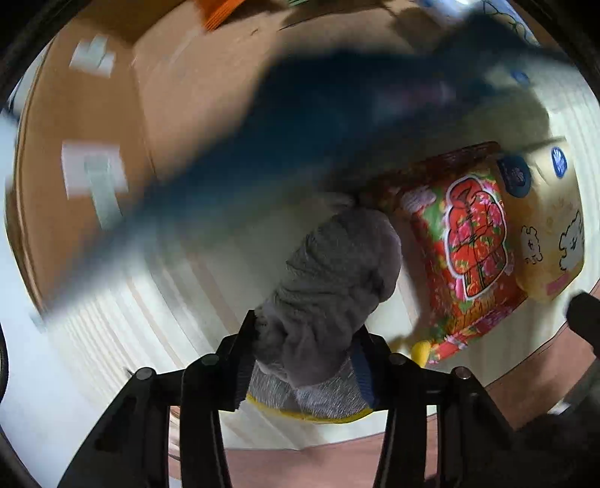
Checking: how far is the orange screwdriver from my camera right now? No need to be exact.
Not visible.
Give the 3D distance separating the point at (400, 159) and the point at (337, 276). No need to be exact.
Approximately 7 cm.
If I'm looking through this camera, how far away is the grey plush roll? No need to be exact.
Approximately 10 cm.
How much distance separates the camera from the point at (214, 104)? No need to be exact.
Approximately 11 cm.
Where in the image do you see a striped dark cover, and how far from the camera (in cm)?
Not in view.
